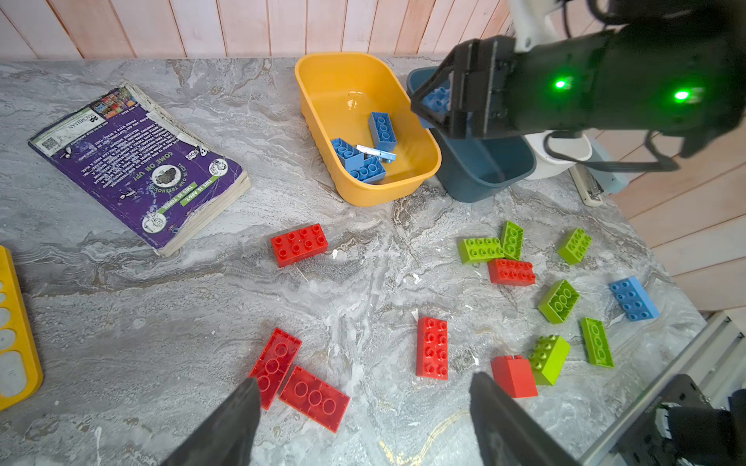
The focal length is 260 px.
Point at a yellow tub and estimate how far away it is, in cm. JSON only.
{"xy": [348, 83], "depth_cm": 46.4}
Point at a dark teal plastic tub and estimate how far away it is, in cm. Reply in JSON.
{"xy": [483, 166], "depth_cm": 49.4}
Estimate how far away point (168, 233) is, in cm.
28.8
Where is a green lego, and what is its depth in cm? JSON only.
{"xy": [550, 353], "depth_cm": 33.6}
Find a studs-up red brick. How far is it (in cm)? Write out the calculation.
Position in the image: (301, 243)
Opposite edges: (274, 253), (324, 236)
Size in pixels = √((324 − 274)² + (253 − 236)²) = 53 px
Actual size ≈ 6.2 cm
Depth = focal length × actual size ÷ size in pixels = 260 × 6.2 ÷ 53 = 30.4 cm
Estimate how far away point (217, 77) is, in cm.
42.3
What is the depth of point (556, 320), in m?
0.377
